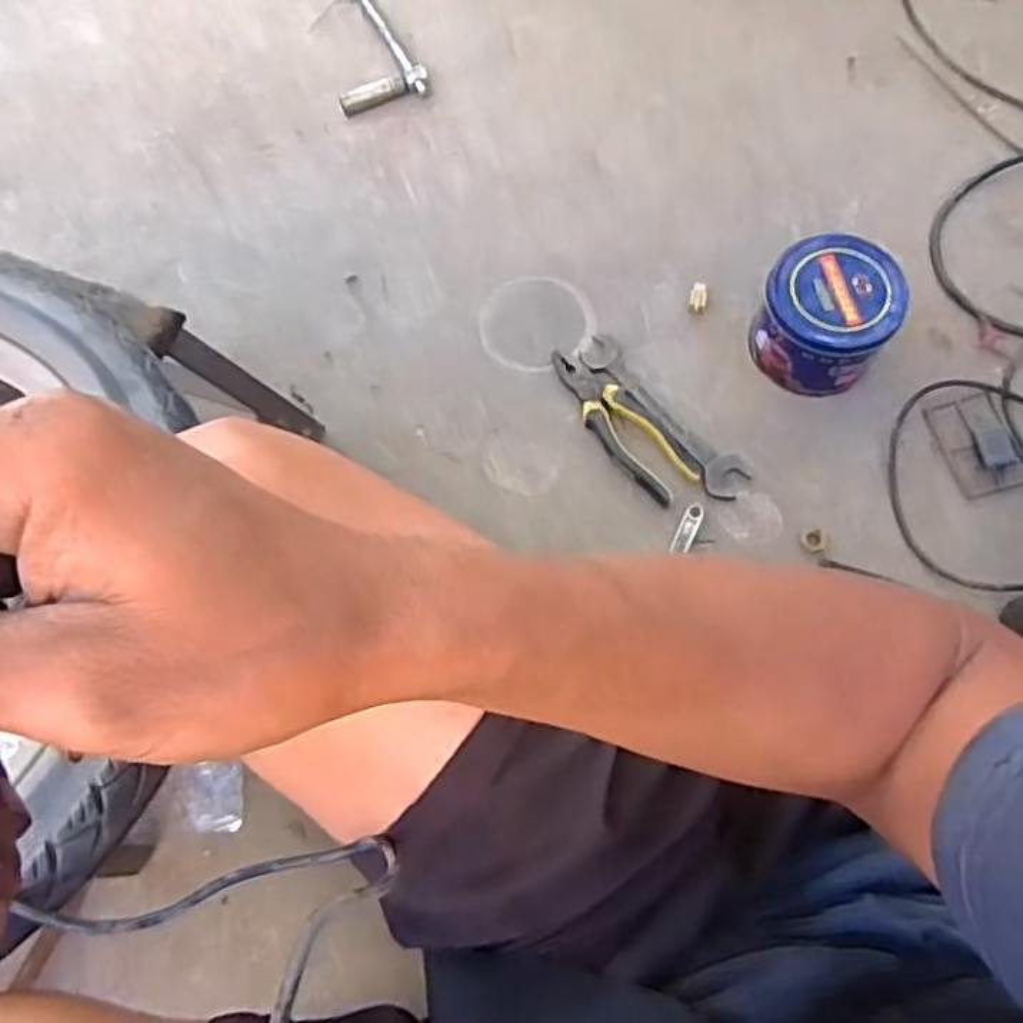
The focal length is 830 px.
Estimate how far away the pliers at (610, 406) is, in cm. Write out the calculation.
Edge pixels: (551, 359), (673, 497)
True span across the view ≈ 18.5 cm
Span in the image = √((673 − 551)² + (497 − 359)²) = 184 px
Depth = focal length × true span / span in the image = 830 × 18.5 / 184 = 83.5 cm
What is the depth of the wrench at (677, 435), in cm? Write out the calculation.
Edge pixels: (590, 340), (740, 491)
True span across the view ≈ 21.4 cm
Span in the image = √((740 − 590)² + (491 − 340)²) = 213 px
Depth = focal length × true span / span in the image = 830 × 21.4 / 213 = 83.4 cm
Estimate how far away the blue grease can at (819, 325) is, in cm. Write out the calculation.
Edge pixels: (828, 233), (828, 396)
True span across the view ≈ 15.7 cm
Span in the image = 396 − 233 = 163 px
Depth = focal length × true span / span in the image = 830 × 15.7 / 163 = 79.9 cm
